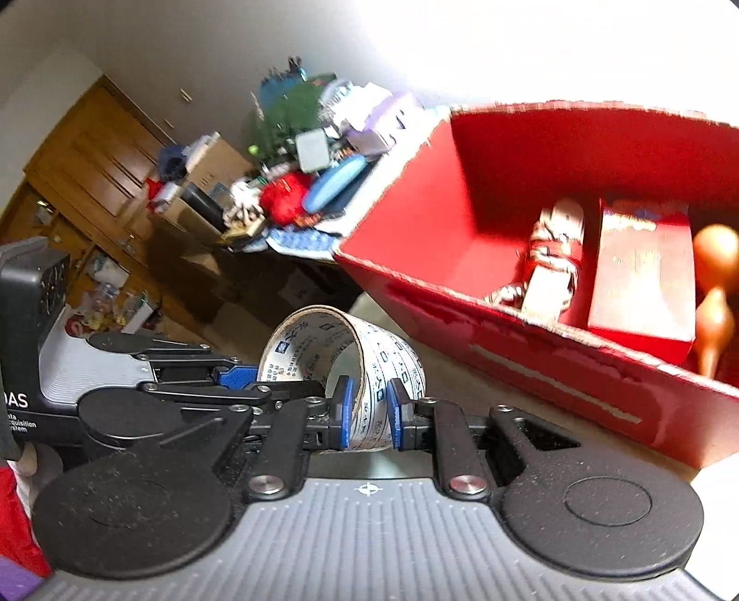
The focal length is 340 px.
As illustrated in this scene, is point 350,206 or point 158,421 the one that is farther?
point 350,206

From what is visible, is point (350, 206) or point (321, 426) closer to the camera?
point (321, 426)

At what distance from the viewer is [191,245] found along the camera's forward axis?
1.213 metres

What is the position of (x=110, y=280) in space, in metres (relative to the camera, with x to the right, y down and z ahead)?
(-1.885, -0.137, 1.983)

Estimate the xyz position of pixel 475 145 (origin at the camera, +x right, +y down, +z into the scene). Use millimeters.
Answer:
(105, -153, 307)

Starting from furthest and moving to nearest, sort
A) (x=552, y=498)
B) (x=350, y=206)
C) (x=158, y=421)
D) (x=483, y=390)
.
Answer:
(x=350, y=206) > (x=483, y=390) > (x=158, y=421) > (x=552, y=498)

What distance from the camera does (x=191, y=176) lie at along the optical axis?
1.028m

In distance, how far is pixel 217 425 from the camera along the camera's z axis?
0.080 metres

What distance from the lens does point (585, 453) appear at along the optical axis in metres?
0.059

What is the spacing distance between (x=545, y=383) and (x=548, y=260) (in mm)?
109

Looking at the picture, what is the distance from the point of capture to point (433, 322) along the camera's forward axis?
0.233 meters

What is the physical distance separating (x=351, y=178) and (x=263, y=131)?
0.993ft

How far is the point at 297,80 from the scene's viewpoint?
2.694 ft

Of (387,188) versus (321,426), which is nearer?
(321,426)

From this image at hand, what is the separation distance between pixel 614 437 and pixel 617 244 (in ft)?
0.466

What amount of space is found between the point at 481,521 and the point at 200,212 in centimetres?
104.1

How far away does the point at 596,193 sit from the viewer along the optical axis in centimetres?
25.1

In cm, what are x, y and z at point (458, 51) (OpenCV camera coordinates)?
(18.3, -51.4, 55.9)

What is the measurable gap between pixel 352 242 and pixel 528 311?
0.472 ft

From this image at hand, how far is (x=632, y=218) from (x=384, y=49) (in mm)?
706

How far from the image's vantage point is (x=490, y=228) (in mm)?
358

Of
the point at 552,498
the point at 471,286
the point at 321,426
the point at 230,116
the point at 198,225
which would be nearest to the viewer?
the point at 552,498

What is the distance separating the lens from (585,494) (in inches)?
1.83
